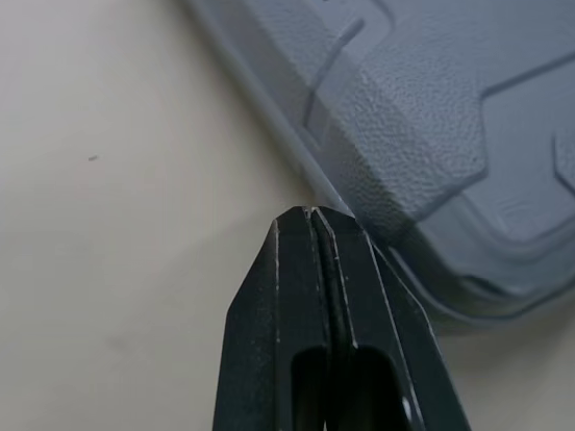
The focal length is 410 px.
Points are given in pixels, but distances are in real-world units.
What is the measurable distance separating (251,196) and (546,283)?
0.074 metres

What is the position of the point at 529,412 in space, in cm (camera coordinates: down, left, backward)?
(4.4, -5.4, -8.9)

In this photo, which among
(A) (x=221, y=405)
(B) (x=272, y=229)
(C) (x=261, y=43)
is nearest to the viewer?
(A) (x=221, y=405)

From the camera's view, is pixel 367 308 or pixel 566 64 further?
pixel 566 64

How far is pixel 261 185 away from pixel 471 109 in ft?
0.196

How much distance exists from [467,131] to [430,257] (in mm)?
24

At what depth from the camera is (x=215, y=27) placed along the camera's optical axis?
116mm

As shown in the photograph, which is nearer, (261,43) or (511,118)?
(511,118)

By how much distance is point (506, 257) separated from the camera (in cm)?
6.7

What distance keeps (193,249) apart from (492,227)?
0.251 feet

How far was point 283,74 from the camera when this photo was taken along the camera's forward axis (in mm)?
91

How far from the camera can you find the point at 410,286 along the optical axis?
0.244 feet

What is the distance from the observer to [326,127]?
8.2cm

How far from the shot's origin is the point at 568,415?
9.0cm

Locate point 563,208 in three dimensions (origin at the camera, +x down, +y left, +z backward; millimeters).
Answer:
(-1, -46, -68)

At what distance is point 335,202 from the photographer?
86 millimetres

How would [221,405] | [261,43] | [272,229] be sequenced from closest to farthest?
[221,405] → [272,229] → [261,43]

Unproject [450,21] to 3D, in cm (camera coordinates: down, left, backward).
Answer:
(-4.1, -3.5, -8.7)

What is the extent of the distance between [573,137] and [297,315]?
2.34 inches

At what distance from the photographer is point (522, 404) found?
89 millimetres

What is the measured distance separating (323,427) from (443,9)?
0.087 metres

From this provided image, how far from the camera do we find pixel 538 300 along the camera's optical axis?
2.80 inches

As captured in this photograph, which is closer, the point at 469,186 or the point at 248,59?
the point at 469,186
